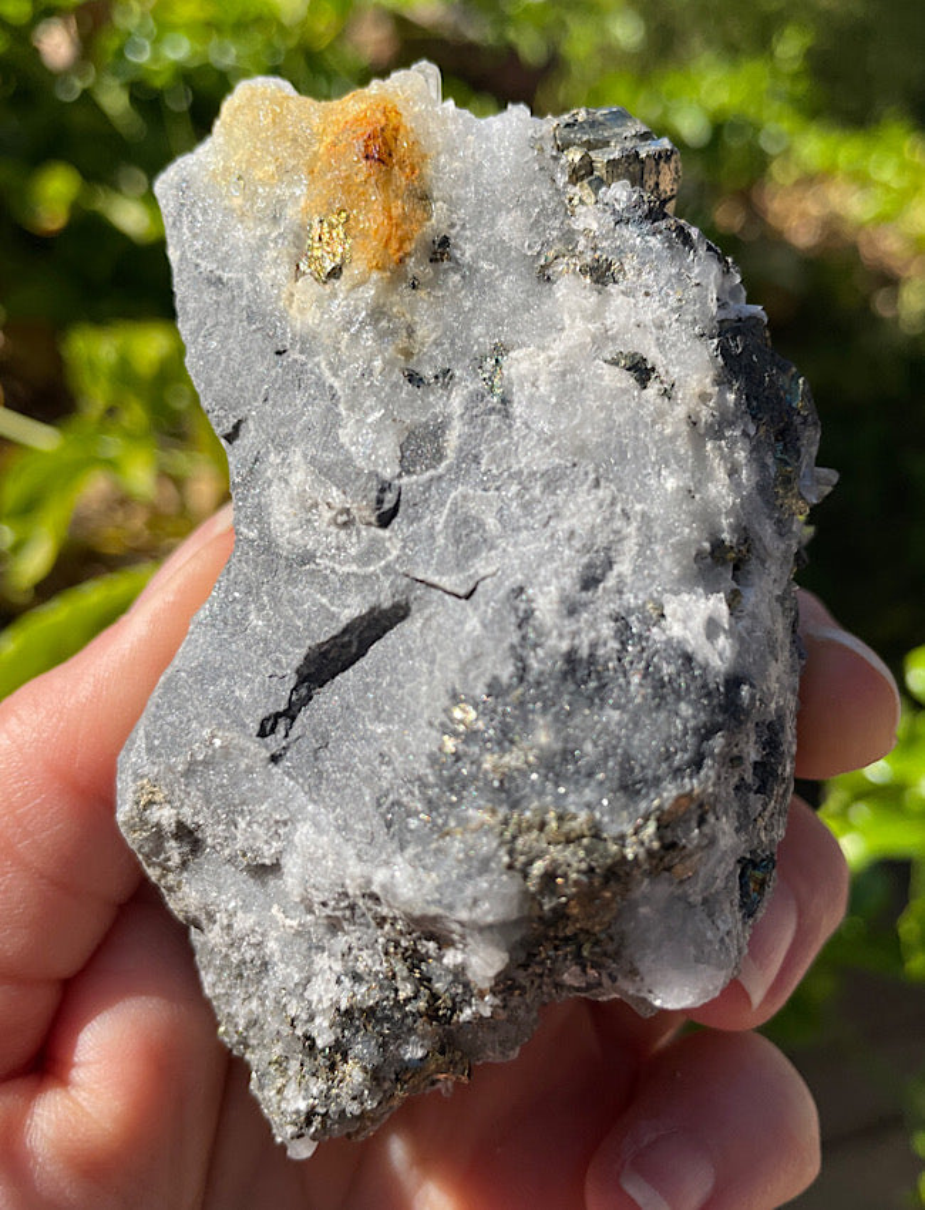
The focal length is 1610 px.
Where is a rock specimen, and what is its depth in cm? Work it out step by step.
Position in the image: (470, 594)
Edge pixels: (436, 73), (453, 1072)
Size in the image = √((453 - 436)² + (1072 - 73)²) = 999 px
Actual size ≈ 7.8 cm
Depth = focal length × actual size / size in the image = 1610 × 7.8 / 999 = 12.6 cm
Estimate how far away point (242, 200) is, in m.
0.135
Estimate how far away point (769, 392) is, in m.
0.128
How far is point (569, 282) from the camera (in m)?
0.127
